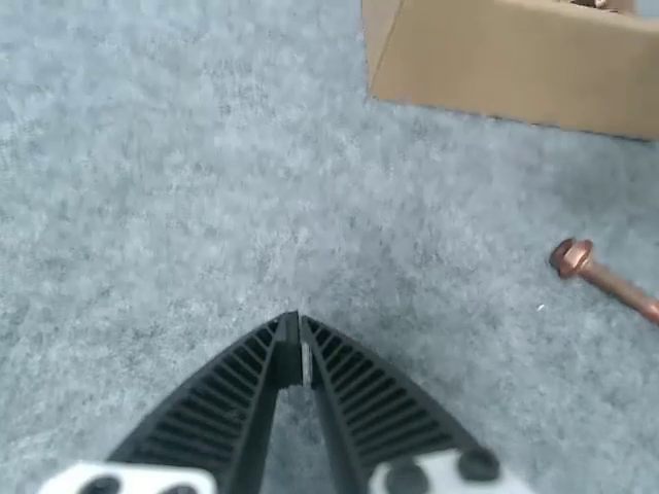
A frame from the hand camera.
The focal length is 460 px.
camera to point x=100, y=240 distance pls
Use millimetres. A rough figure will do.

184

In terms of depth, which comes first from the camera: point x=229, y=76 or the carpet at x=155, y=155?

carpet at x=155, y=155

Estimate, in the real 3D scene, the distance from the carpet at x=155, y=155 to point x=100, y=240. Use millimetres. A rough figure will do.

47

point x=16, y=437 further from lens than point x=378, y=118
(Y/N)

N

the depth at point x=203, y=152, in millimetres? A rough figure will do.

214

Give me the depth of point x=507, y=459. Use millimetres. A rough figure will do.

177

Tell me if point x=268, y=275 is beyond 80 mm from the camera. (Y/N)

Y

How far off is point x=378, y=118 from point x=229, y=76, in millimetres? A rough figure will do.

80

